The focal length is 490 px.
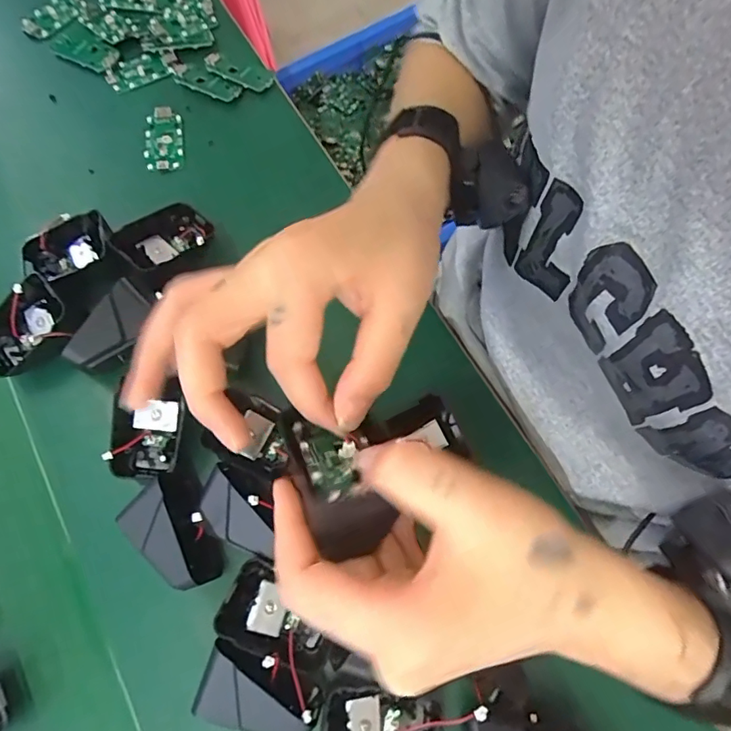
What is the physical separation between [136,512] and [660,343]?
301mm

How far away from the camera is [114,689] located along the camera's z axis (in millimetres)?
301

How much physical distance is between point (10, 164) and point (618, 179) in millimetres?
461

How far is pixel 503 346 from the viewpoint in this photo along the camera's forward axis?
14.85 inches

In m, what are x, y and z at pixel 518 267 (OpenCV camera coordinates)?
(0.098, -0.063, 0.317)

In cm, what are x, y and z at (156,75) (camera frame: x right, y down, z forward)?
(-19.3, -26.8, 45.6)

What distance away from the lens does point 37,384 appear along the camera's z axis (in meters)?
0.355

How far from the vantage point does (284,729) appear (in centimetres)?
25.7

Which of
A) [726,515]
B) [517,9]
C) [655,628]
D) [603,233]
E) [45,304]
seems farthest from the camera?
[45,304]

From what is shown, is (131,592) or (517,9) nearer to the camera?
(517,9)

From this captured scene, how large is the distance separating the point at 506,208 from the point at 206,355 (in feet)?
0.616

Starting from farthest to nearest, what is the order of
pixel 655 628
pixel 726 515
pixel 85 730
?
pixel 85 730 > pixel 726 515 > pixel 655 628

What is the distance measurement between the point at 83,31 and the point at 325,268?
1.509 ft

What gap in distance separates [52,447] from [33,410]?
0.031m

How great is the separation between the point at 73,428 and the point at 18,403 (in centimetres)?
4.9

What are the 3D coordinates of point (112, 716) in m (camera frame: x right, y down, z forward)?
(-0.153, 0.212, 0.299)

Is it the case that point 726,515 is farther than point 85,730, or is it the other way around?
point 85,730

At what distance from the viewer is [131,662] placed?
30.6cm

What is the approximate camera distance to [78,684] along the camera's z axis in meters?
0.303

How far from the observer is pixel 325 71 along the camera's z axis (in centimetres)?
82.5

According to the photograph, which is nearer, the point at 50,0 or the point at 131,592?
the point at 131,592

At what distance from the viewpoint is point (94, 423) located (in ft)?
1.134

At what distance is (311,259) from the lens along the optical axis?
19.2cm
